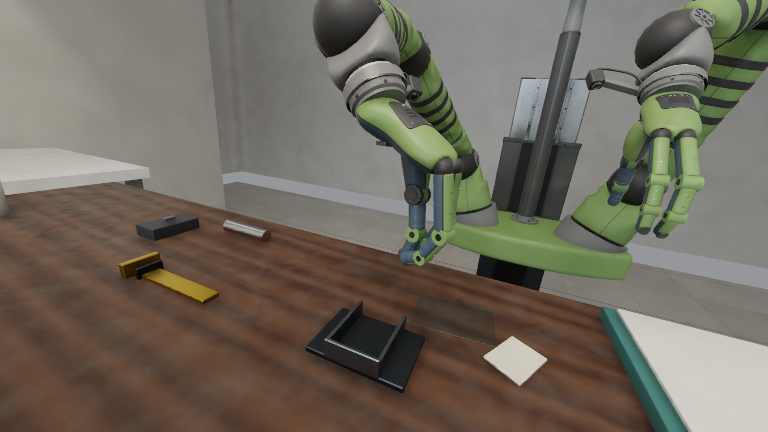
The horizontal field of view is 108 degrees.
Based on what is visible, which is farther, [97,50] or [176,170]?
[176,170]

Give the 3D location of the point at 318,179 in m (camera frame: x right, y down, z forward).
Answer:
(-1.071, -0.597, 4.614)

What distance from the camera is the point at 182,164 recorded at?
99.68 inches

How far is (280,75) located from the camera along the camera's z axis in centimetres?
438.7

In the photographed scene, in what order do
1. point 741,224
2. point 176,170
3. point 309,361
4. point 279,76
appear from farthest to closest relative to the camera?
1. point 279,76
2. point 741,224
3. point 176,170
4. point 309,361

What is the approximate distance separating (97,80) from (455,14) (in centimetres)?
338.5

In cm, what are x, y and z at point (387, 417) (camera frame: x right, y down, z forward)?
(0.3, 20.0, 28.0)

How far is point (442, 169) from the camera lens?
238mm

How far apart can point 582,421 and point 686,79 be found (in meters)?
0.419

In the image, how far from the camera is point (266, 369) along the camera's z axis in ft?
1.056

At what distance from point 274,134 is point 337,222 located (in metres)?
2.569

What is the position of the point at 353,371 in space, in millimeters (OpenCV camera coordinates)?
(-35, 180, 326)

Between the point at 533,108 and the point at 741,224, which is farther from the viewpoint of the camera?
the point at 741,224

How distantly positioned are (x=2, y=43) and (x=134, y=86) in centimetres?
60.8

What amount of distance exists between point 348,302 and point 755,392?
489 millimetres

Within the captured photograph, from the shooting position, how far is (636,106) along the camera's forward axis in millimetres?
2848

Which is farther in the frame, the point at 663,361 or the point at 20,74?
the point at 20,74

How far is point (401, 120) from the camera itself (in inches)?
9.99

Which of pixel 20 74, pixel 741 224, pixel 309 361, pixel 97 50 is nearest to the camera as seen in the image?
pixel 309 361

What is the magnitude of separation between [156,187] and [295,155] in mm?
2461

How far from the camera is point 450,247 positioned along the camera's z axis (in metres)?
2.663

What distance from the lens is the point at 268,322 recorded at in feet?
1.294

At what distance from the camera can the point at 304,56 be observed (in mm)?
4144
